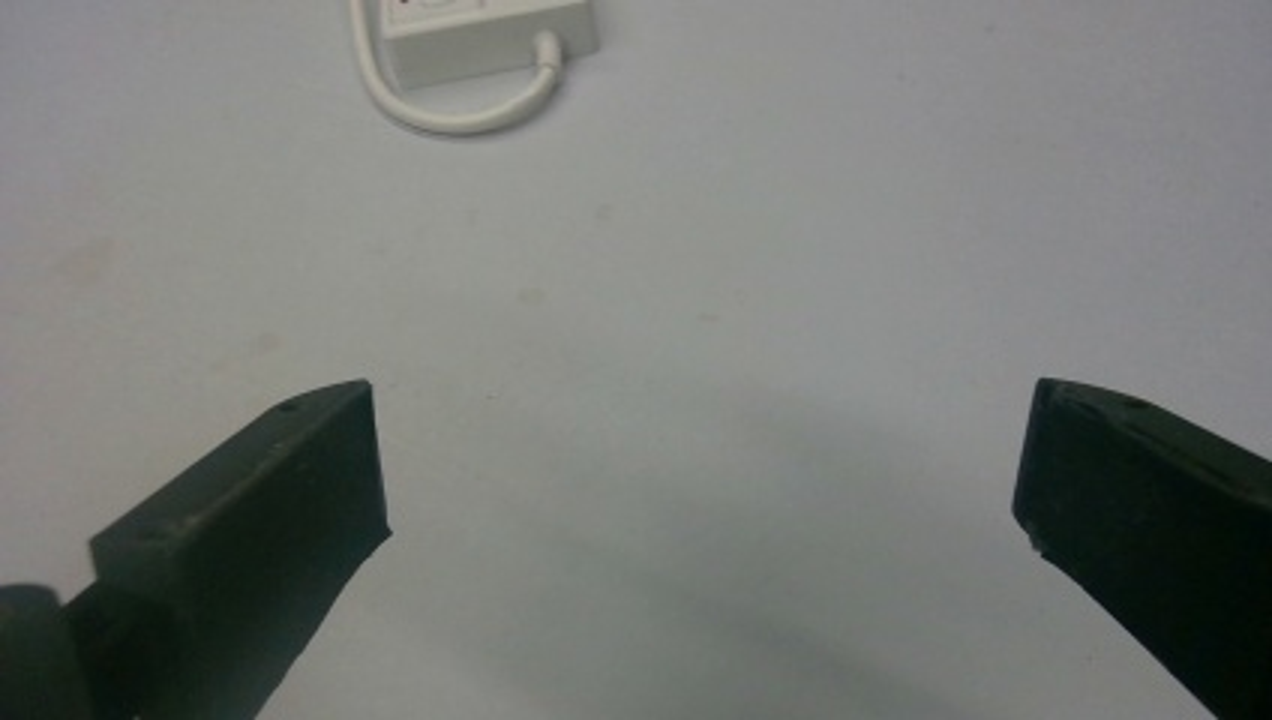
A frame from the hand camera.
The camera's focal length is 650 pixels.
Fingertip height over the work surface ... 7.2 cm
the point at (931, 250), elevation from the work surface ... 0.0 cm
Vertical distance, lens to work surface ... 17.2 cm
